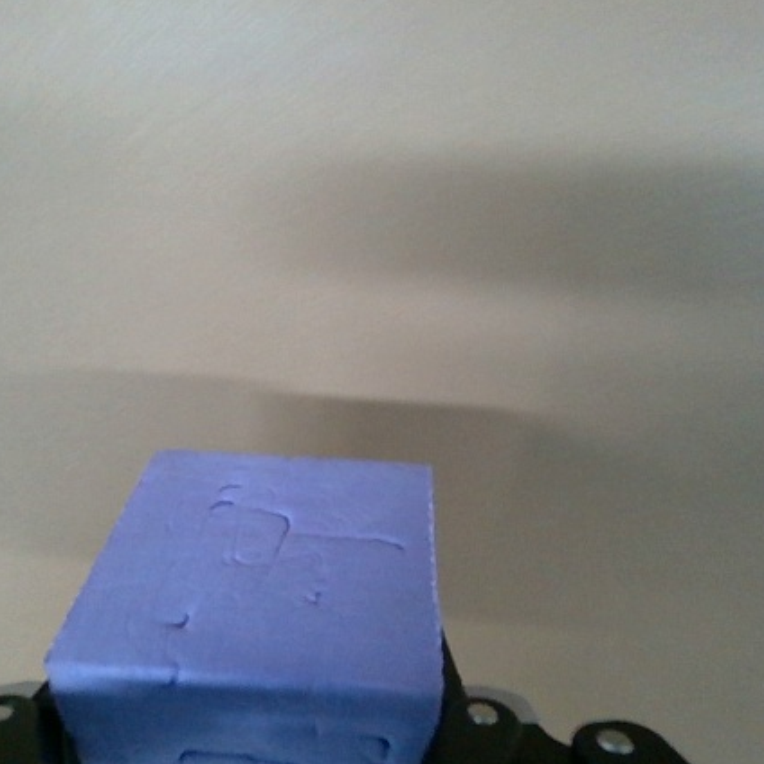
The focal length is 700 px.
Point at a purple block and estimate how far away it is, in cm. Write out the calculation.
Pixel: (245, 653)
Edge pixels: (63, 625), (439, 646)
Apparent span = sqrt((439 - 63)^2 + (646 - 625)^2) = 377 px
True span ≈ 5.9 cm
Depth = focal length * true span / apparent span = 700 * 5.9 / 377 = 11.0 cm
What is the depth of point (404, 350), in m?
0.208
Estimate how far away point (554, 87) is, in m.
0.177
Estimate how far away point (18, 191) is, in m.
0.206
